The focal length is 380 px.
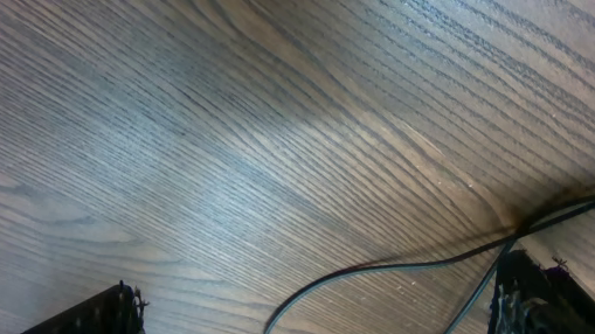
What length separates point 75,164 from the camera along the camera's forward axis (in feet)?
0.725

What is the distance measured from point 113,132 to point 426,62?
0.546 feet

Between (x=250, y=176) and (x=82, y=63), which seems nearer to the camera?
(x=82, y=63)

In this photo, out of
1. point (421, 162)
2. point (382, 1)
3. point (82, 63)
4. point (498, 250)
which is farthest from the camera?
point (498, 250)

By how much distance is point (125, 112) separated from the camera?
8.00 inches

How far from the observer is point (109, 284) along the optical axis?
0.272 metres

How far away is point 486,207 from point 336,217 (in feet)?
0.311

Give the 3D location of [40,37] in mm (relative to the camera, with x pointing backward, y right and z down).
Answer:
(-185, -119, -60)

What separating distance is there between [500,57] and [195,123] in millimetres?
159

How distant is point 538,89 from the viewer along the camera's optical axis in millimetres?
189

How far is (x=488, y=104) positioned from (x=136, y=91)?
0.181 m

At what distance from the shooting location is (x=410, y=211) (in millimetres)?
232

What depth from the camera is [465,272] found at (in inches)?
10.21

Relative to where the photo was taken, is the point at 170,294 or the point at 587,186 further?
the point at 170,294

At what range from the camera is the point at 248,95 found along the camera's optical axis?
0.644ft

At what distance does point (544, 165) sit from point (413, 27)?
0.117 metres

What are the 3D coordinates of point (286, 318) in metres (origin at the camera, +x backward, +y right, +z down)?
(-0.289, -0.008, 0.116)

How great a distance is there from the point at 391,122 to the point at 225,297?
17.4 cm

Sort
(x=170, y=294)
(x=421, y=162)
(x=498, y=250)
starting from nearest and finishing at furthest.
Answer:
(x=421, y=162), (x=498, y=250), (x=170, y=294)

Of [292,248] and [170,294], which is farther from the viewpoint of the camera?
[170,294]

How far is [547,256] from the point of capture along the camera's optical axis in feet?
0.818

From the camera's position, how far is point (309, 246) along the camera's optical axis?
0.819ft

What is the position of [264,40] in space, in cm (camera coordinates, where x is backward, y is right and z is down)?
(-18.2, -1.5, -6.0)
